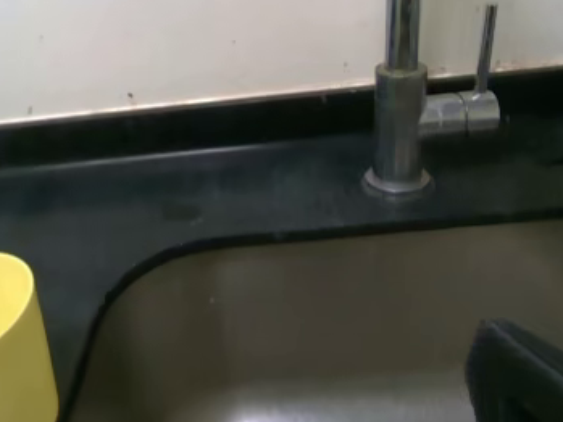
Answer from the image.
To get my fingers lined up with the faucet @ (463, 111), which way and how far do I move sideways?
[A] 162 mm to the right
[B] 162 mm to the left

A

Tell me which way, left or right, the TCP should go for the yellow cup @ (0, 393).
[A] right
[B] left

B

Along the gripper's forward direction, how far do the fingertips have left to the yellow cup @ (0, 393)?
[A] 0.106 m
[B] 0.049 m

B

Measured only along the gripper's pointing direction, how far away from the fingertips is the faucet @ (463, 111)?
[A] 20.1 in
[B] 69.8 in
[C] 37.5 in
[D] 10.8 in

D

